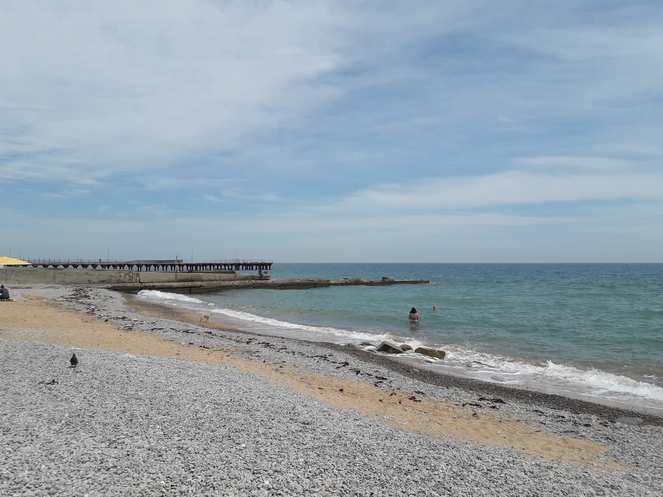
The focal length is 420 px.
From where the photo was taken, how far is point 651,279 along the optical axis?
70989 mm

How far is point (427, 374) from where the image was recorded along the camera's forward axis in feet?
41.6

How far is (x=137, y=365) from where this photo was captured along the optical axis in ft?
32.9

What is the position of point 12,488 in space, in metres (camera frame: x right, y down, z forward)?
(-3.40, 2.56, 4.45)

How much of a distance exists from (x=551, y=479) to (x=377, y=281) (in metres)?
57.2

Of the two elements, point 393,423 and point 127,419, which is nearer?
point 127,419

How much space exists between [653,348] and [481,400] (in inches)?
446

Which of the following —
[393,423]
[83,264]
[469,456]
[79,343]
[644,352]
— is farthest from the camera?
[83,264]

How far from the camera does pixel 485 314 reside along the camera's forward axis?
27.0m

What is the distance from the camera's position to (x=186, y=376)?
9379 mm

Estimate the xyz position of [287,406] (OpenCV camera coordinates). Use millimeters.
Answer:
(-823, 2974, 7885)

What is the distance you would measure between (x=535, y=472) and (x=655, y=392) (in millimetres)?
7887

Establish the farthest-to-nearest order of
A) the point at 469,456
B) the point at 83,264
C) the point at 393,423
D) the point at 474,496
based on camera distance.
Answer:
the point at 83,264 → the point at 393,423 → the point at 469,456 → the point at 474,496

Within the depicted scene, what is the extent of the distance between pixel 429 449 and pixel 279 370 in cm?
610

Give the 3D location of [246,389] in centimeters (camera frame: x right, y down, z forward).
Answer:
(-177, 296, 875)

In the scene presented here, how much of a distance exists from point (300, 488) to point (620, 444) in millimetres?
6232

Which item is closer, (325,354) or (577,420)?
(577,420)

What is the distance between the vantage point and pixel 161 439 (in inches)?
231

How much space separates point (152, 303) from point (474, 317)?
23465mm

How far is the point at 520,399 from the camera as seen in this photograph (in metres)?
10.4

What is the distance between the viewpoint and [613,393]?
11.3 meters

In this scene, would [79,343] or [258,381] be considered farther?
[79,343]

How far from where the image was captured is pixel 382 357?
1484 centimetres
